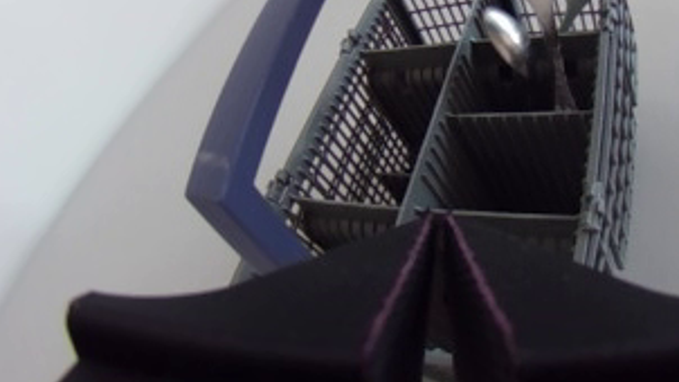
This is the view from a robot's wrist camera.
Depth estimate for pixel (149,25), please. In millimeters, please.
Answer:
approximately 669 mm
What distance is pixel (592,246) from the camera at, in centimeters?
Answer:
approximately 15.9 cm
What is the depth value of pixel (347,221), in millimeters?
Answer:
approximately 243 mm
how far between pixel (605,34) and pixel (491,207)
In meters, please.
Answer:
approximately 0.118 m
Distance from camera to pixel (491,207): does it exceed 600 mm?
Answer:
no
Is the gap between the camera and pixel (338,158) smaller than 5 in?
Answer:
no
